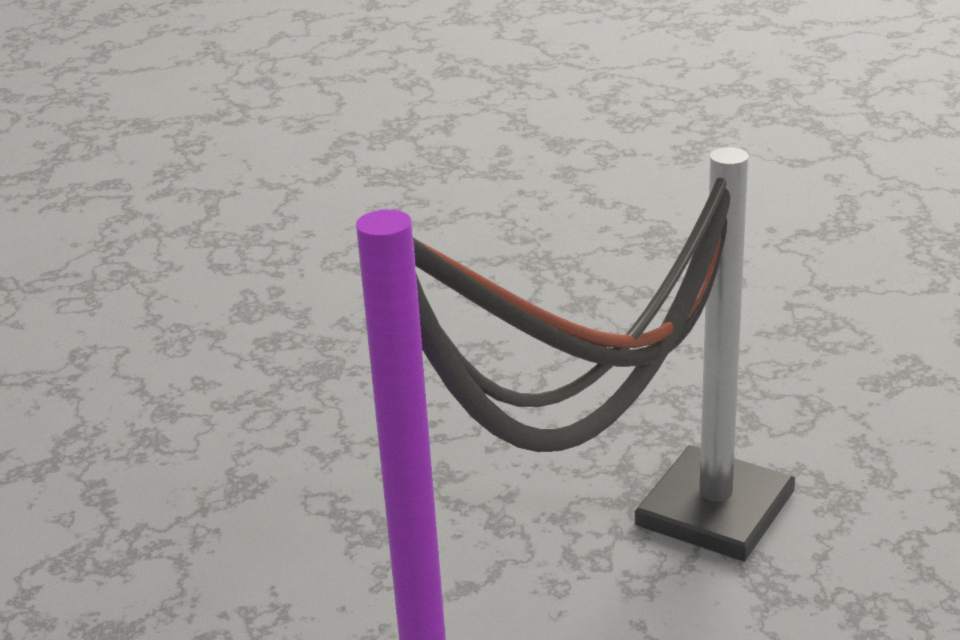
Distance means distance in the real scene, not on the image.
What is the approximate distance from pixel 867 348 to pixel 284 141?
0.637 meters

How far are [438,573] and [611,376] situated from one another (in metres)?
0.481

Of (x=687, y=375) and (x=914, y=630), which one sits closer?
(x=914, y=630)

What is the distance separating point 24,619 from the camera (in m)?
0.893

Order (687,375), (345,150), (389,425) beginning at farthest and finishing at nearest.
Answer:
(345,150) → (687,375) → (389,425)

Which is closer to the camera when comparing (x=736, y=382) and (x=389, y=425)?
(x=389, y=425)

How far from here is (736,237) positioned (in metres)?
0.838

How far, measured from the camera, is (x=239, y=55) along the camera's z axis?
5.527ft

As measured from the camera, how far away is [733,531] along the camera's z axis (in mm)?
907

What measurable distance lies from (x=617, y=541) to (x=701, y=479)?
6.5 cm

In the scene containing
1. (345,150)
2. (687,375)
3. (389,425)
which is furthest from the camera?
(345,150)

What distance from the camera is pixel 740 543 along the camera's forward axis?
0.899m

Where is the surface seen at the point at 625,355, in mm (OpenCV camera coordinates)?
(73, 18, 755)

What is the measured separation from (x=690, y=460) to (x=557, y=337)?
1.044 feet

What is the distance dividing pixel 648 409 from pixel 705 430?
0.139 metres

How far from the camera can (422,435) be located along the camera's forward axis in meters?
0.584

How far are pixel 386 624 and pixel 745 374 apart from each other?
0.350 metres

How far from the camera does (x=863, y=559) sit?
0.902 metres

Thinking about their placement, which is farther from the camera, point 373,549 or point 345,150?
point 345,150

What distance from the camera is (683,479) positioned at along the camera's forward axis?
0.954m

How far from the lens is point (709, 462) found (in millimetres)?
920

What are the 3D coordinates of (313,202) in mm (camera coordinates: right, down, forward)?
(-151, -106, 1355)

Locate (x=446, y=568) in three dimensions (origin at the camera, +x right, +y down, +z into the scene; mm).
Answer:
(-20, 152, 914)
